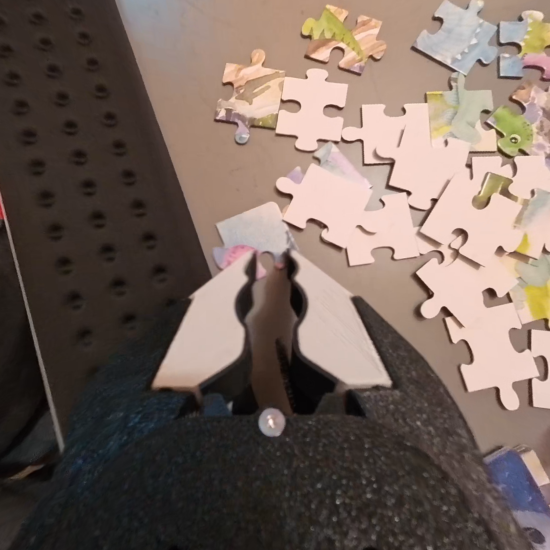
Between the point at (236, 331) and the point at (547, 499), the greater distance from the camera belongs to the point at (547, 499).
Of the point at (363, 24) and the point at (532, 390), the camera is closer to the point at (532, 390).
The z-distance from the camera to the point at (76, 124) is 15 cm.
The picture puts the point at (45, 361) at a depth of 13 cm.
From the viewpoint of this photo, the point at (87, 164) is 14 cm away.
The Euclidean distance from the point at (363, 24) to the point at (547, 499) measures 34 cm.
A string stretched from the point at (45, 361) to the point at (76, 124) would measure 14 cm.
